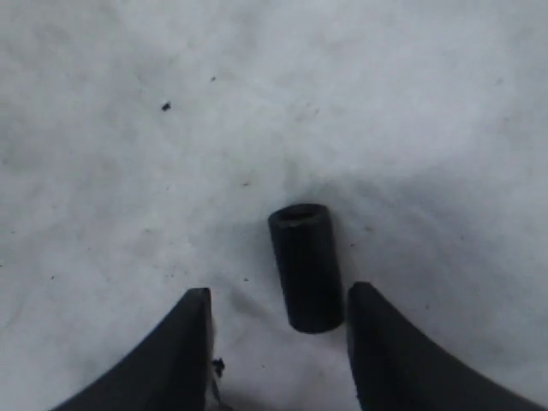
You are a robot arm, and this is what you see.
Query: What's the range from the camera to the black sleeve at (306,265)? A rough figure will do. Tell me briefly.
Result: In camera coordinates, the black sleeve at (306,265) has a depth of 0.12 meters.
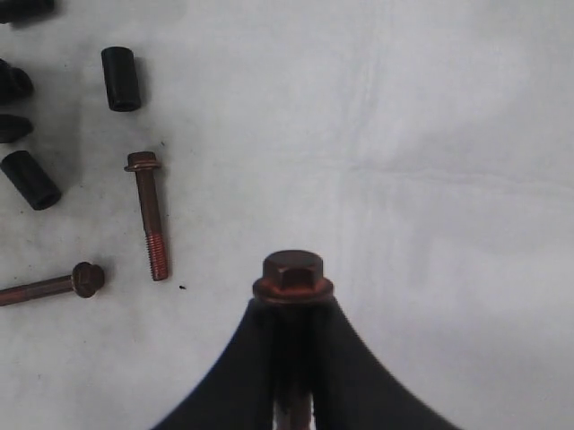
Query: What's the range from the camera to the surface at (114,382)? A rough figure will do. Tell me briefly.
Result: In camera coordinates, the surface at (114,382) has a depth of 0.26 meters.
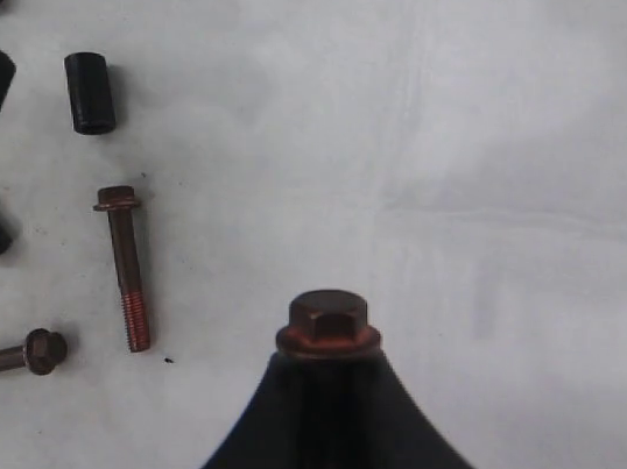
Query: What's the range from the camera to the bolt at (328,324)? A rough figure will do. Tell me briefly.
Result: In camera coordinates, the bolt at (328,324) has a depth of 0.10 meters.
